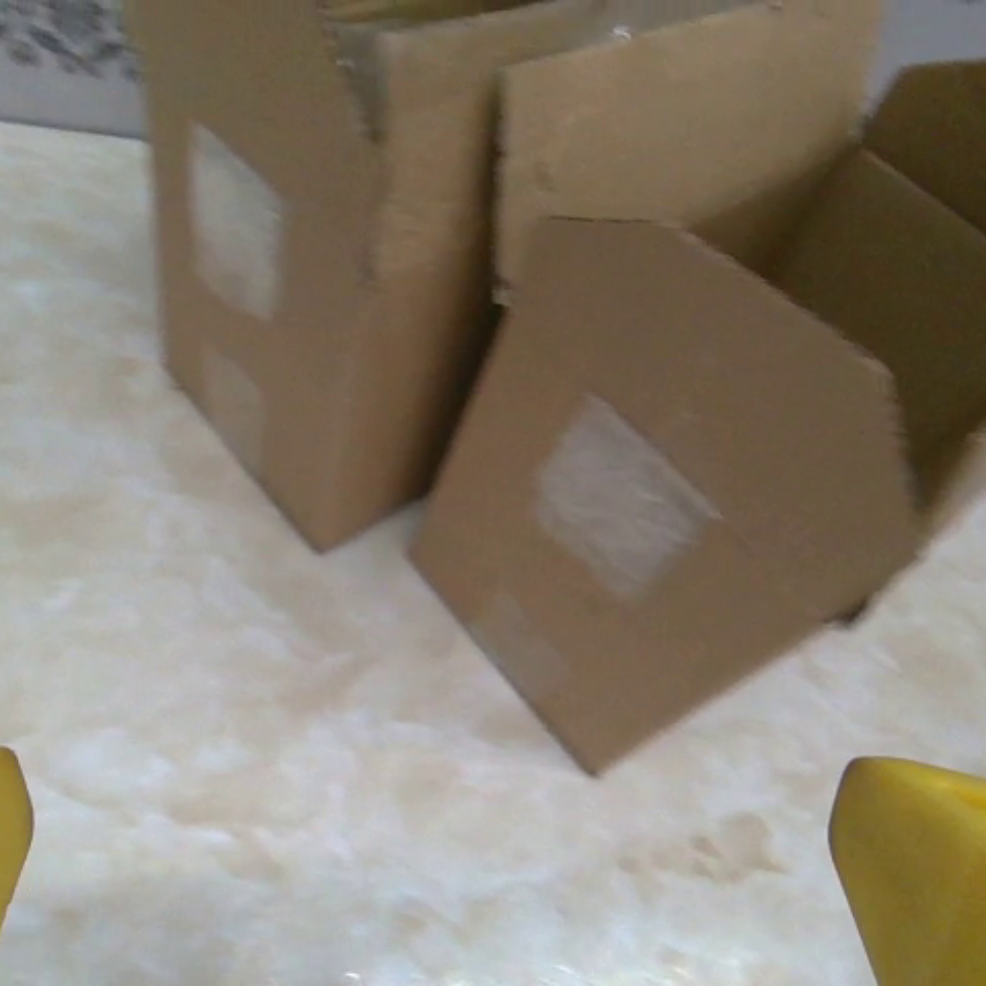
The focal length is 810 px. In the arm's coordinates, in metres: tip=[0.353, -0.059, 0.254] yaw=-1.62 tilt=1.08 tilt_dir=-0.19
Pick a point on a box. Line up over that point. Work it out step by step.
Box: pixel (709, 446)
Where the gripper would land: (254, 965)
Gap right in the image ≈ 0.090 m
Gap up in the image ≈ 0.108 m
Image right, in the arm's axes = (cos(yaw), sin(yaw)) = (cos(-1.62), sin(-1.62)) = (-0.049, -0.999)
Image up, in the arm's axes = (-sin(yaw), cos(yaw)) = (0.999, -0.049)
Move = gap right · image right + gap up · image up = 0.090 · (-0.049, -0.999) + 0.108 · (0.999, -0.049) = (0.103, -0.095) m
Goal = tip + move = (0.353, -0.059) + (0.103, -0.095) = (0.456, -0.154) m
Length of the move = √(0.103² + (-0.095)²) = 0.140 m
Lined up before the move (within 0.02 m)? 0.140 ≥ 0.02, so no
